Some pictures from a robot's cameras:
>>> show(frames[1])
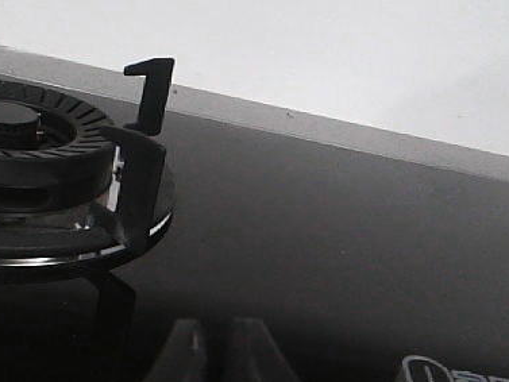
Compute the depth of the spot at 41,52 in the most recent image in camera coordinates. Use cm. approximately 56.2 cm
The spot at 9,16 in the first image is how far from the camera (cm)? approximately 54.7 cm
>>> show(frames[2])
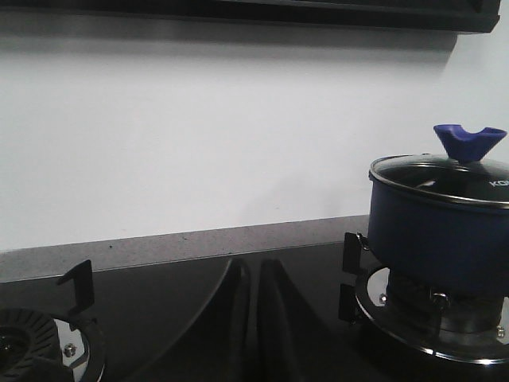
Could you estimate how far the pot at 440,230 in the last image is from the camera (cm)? approximately 32.2 cm
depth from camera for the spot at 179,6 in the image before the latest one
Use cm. approximately 55.5 cm
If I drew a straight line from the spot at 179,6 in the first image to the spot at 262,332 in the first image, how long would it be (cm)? approximately 48.7 cm
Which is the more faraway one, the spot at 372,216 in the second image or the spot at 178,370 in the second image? the spot at 372,216 in the second image
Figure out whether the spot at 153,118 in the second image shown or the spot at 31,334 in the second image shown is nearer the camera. the spot at 31,334 in the second image shown
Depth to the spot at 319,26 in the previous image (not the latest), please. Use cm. approximately 57.2 cm
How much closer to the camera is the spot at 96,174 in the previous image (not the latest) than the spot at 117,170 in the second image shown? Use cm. 22.8 cm
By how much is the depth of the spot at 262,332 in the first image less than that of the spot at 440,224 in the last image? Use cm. 21.4 cm
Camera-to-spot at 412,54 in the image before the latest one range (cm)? approximately 59.0 cm
